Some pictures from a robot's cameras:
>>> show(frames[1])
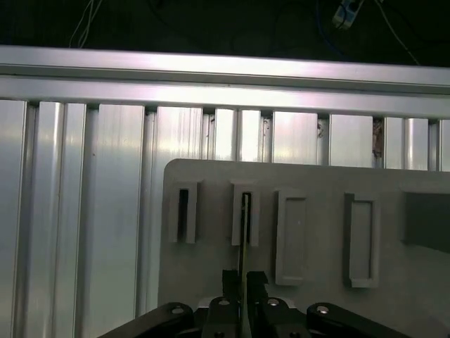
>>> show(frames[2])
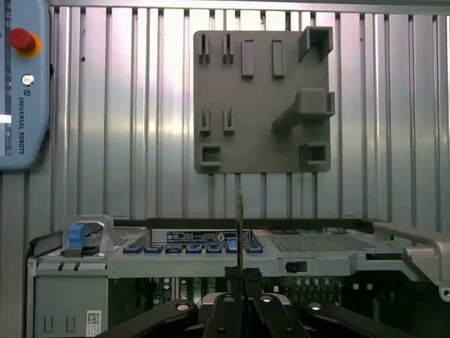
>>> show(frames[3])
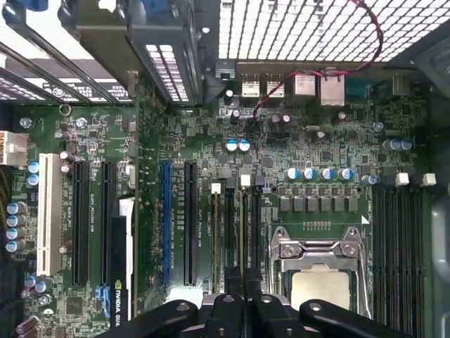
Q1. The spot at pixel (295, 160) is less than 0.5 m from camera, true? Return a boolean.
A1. True

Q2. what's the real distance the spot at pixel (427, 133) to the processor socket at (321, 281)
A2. 0.142 m

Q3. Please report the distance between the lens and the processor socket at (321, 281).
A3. 0.205 m

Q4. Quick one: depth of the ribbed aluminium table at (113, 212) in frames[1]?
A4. 0.187 m

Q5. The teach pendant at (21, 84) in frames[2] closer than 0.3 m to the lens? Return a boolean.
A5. False

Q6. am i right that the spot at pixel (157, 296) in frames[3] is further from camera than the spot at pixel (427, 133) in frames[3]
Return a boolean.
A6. False

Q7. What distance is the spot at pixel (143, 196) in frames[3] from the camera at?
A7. 0.149 m

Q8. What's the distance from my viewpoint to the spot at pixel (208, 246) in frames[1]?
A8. 0.180 m

